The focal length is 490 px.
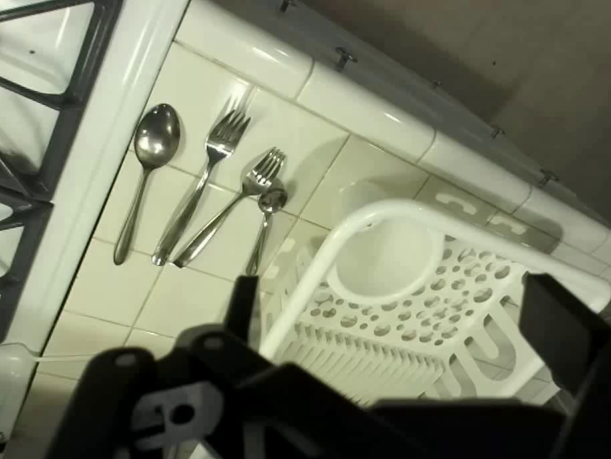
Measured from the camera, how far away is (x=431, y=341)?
0.687 meters

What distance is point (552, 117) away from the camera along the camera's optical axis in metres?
1.494

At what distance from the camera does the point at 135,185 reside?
49.9 centimetres

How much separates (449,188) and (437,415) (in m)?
0.495

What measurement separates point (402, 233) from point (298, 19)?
10.43 inches

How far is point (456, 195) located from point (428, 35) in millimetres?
889

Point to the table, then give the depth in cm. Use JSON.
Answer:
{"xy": [192, 298], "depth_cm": 59.3}

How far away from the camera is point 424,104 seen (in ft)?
1.862

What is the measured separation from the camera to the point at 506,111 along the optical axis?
4.792ft

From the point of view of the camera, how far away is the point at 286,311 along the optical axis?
46.5 cm

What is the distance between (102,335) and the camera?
602 mm

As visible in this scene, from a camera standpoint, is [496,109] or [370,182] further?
[496,109]

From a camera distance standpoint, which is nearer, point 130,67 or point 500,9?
point 130,67

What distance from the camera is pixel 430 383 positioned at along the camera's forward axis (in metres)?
0.708

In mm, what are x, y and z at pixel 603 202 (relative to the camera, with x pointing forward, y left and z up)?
(1704, -1033, 94)

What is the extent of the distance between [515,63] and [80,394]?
1.522m

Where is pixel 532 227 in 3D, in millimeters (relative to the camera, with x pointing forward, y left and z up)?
(609, -282, 3)

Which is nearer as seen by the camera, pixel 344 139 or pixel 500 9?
pixel 344 139
